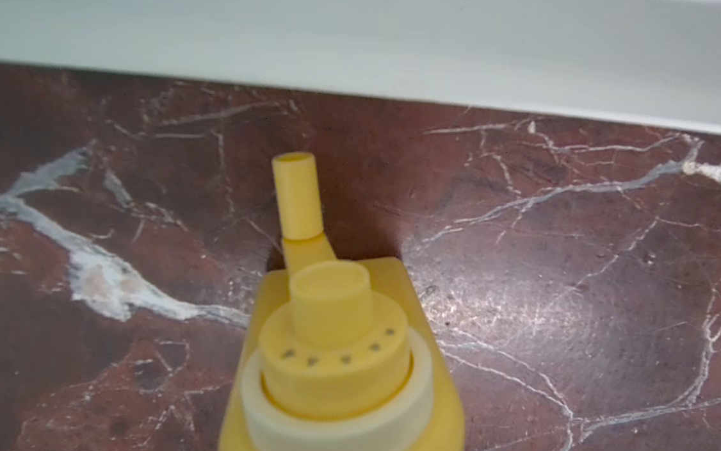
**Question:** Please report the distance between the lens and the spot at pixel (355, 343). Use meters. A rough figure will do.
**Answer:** It's about 0.07 m away.

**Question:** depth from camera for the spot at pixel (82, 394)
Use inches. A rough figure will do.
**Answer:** 6 in, roughly.

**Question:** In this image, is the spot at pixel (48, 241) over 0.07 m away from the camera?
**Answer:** yes

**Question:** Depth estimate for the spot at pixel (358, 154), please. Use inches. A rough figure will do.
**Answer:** Estimated at 5 in.

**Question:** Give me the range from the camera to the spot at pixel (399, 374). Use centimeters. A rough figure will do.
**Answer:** Looks like 7 cm.

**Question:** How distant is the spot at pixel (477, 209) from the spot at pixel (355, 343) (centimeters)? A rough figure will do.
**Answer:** I get 8 cm.

